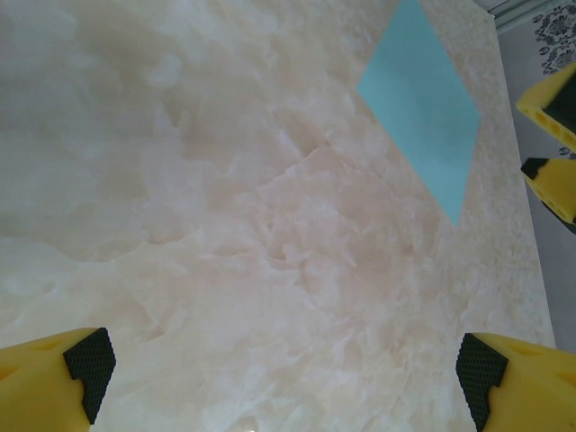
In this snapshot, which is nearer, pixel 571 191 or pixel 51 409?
pixel 51 409

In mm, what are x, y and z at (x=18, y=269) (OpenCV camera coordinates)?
(-104, 20, 138)

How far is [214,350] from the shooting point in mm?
187

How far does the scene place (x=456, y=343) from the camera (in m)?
0.354

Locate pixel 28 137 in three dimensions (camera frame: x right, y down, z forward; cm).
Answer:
(-10.6, -3.4, 14.7)

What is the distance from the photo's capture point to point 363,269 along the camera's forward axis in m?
0.275

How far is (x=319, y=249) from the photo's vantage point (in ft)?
0.810

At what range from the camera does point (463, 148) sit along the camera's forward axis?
1.423 ft

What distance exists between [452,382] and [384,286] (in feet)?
0.456

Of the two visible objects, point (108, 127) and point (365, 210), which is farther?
point (365, 210)

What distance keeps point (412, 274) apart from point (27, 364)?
0.302 meters

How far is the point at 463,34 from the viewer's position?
0.489 metres

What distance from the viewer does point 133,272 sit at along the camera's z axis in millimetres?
166

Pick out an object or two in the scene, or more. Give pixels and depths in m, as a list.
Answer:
- sheet [423, 117]: 0.375 m

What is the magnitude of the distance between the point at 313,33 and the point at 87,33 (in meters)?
0.170

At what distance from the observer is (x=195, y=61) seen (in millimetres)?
204

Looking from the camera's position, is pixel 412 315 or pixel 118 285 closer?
pixel 118 285
